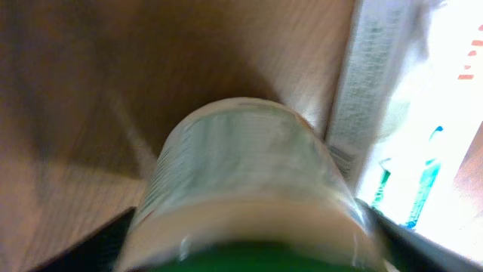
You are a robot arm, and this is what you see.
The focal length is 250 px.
Q1. Suppose the left side of the image were blacked out. Would the white printed package at pixel [392, 106] be hidden?
A1. No

Q2. Measured horizontally, which is nearer the right border of the photo: the green lid at pixel [241, 258] or the white printed package at pixel [392, 106]?
A2. The white printed package

